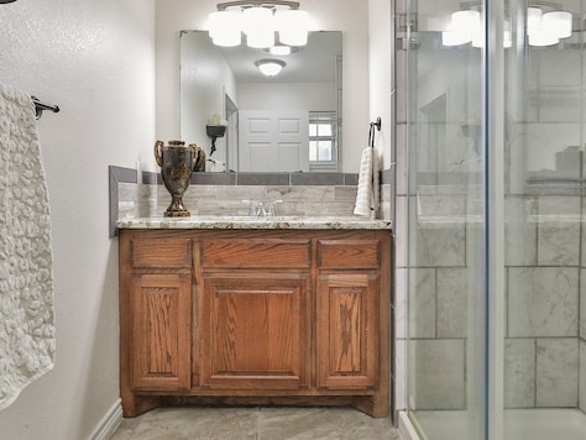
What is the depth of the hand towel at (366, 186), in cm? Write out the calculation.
Edges: (374, 147), (364, 217)
Physical size ≈ 33.9 cm
Apparent size = √((374 - 364)² + (217 - 147)²) = 71 px
Focal length ≈ 460 px
Distance from the camera = focal length × physical size / apparent size = 460 × 33.9 / 71 = 219.6 cm
